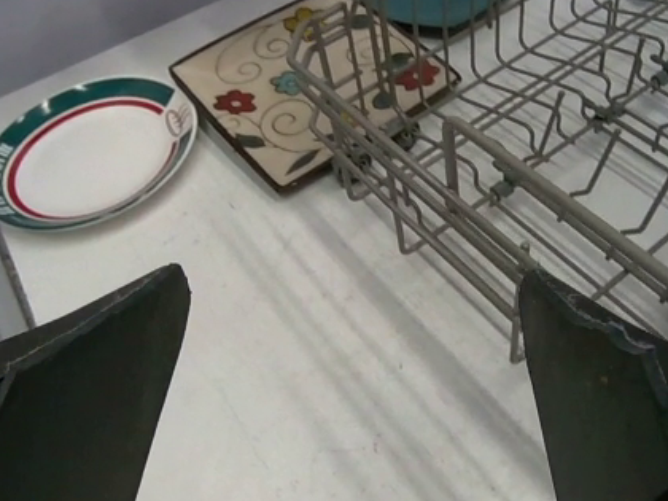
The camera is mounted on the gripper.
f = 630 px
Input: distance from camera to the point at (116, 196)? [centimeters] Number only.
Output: 55.9
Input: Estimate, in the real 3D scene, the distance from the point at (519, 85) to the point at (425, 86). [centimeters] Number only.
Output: 8.8
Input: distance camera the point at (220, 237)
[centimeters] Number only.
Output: 52.0
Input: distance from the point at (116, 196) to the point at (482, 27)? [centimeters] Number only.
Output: 40.1
